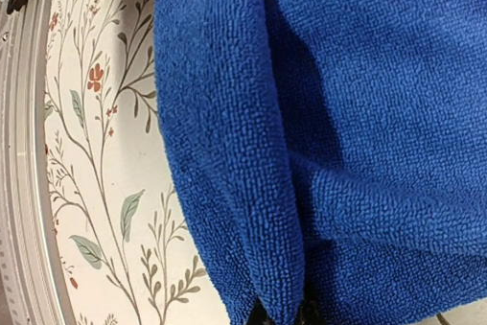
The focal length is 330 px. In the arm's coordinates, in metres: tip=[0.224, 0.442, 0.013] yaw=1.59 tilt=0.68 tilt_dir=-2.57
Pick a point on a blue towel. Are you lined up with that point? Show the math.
Blue towel: at (372, 67)
Going straight down, the gripper lands at: (294, 292)
Gap right in the picture ≈ 0.029 m
Gap up in the picture ≈ 0.067 m
Picture right, in the arm's axes = (cos(yaw), sin(yaw)) = (cos(1.59), sin(1.59)) = (-0.019, 1.000)
Picture up, in the arm's axes = (-sin(yaw), cos(yaw)) = (-1.000, -0.019)
Move = gap right · picture right + gap up · picture up = 0.029 · (-0.019, 1.000) + 0.067 · (-1.000, -0.019) = (-0.068, 0.028) m
Goal = tip + move = (0.224, 0.442) + (-0.068, 0.028) = (0.156, 0.470) m
Distance to move = √((-0.068)² + 0.028²) = 0.074 m
Lined up (within 0.02 m)? 0.074 ≥ 0.02, so no
